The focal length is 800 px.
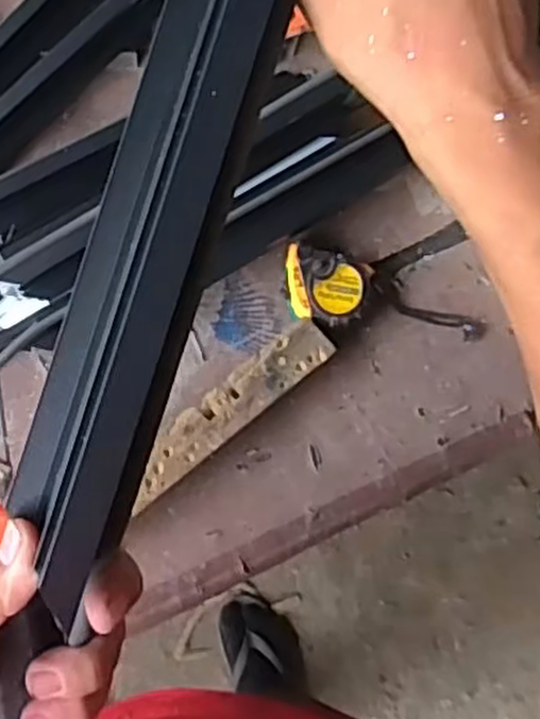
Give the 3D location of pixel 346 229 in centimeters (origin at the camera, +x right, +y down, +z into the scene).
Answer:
(6.4, -11.2, 68.8)

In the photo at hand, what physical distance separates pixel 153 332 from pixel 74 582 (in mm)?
90

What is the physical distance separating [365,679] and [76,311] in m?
1.12

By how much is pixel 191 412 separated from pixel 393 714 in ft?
2.80

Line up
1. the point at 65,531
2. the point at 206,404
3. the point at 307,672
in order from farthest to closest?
the point at 307,672 → the point at 206,404 → the point at 65,531

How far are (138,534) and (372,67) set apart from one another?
43.7 centimetres

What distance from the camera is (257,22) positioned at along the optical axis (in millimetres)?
263

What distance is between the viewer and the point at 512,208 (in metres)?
0.27

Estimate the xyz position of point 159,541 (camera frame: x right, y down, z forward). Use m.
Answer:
(-0.086, 0.139, 0.617)

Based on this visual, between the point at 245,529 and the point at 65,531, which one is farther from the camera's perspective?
the point at 245,529

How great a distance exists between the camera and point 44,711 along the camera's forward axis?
30.6 cm

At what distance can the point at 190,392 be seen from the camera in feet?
2.15

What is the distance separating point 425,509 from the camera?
1.32 metres

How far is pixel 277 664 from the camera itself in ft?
4.05

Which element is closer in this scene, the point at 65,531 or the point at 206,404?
the point at 65,531

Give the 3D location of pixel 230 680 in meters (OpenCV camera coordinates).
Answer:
(-0.063, 0.473, 1.214)

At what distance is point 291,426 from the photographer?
66.2 centimetres

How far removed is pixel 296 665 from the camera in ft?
4.12

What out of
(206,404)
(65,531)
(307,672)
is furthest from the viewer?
(307,672)

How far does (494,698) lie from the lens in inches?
50.82

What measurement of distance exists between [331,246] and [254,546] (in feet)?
0.85

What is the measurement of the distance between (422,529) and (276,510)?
73.1 cm

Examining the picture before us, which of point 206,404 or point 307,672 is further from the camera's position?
point 307,672
